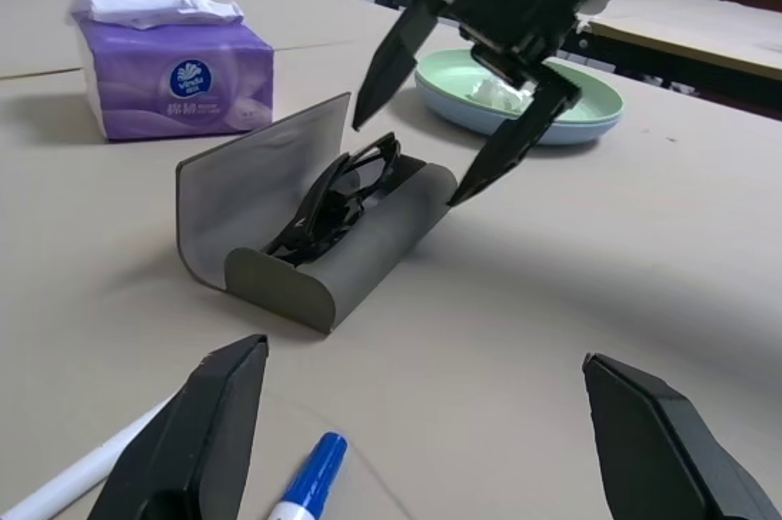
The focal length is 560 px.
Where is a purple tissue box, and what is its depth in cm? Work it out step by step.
Location: (176, 79)
Opposite edges: (173, 136), (176, 25)
Size in the image = sqrt((176 - 173)^2 + (136 - 25)^2) = 111 px
Actual size ≈ 7.5 cm
Depth = focal length * actual size / size in the image = 560 * 7.5 / 111 = 37.8 cm
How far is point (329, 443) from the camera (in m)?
0.198
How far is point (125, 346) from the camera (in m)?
0.240
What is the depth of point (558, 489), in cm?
21.1
